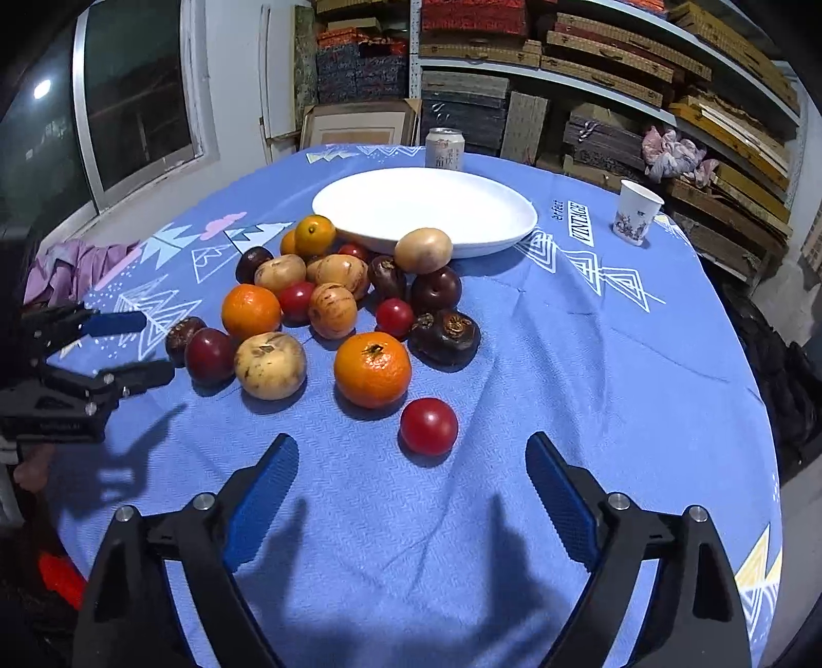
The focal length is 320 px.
If the dark brown fruit at column 178, row 337 were pushed straight away from the paper cup, which way would it move from the camera's view, left or right? Answer: Left.
If this were one lens of a stereo pair, which would show the smaller disparity between left and right images: the paper cup or the dark brown fruit at column 178, row 337? Answer: The paper cup.
Of the two sideways gaps around the dark brown fruit at column 178, row 337, is the gap to the left border the larger one? Answer: No.
Looking through the camera, which side of the paper cup does the small red tomato at column 429, row 427 sit on, left or right? Answer: Left.
At a constant speed, which of the paper cup or the dark brown fruit at column 178, row 337 would the camera reach sooner if heading straight for it? Answer: The dark brown fruit.
